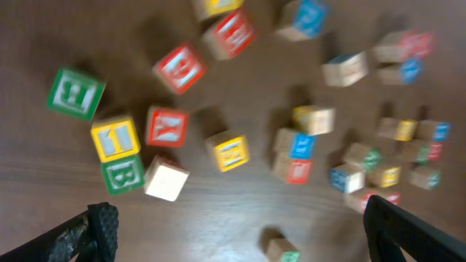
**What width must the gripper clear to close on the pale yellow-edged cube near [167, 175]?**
3.7 centimetres

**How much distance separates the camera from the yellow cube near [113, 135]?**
19.2 centimetres

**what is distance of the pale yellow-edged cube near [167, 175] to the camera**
21.9 centimetres

